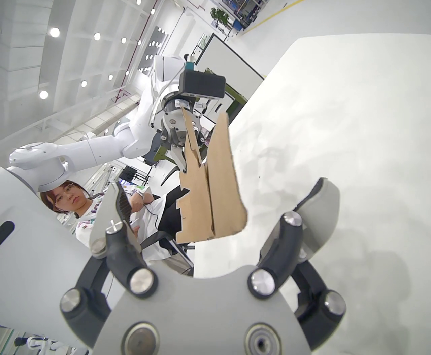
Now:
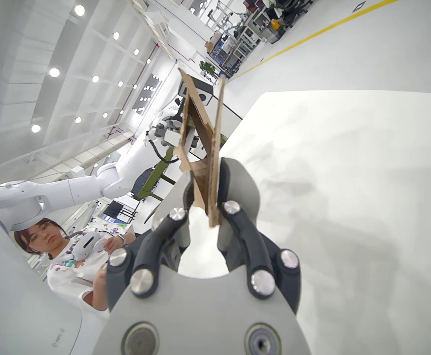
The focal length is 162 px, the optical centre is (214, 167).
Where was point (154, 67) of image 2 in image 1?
[159, 18]
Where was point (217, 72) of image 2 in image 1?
[230, 21]
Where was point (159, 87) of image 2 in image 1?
[165, 42]
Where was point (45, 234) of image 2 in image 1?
[69, 195]
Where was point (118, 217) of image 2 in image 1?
[133, 181]
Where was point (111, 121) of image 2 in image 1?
[117, 83]
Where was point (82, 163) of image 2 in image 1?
[93, 129]
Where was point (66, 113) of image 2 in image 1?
[72, 77]
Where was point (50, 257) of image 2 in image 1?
[77, 216]
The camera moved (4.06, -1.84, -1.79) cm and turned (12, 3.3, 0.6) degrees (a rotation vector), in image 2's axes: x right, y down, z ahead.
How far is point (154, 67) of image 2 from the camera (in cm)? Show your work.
Match in image 1: (159, 18)
Lens distortion: too large to triangulate
Depth by eye ≈ 571.2 cm
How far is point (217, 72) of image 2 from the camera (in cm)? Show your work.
Match in image 1: (230, 21)
Lens distortion: too large to triangulate
Depth by eye ≈ 435.5 cm
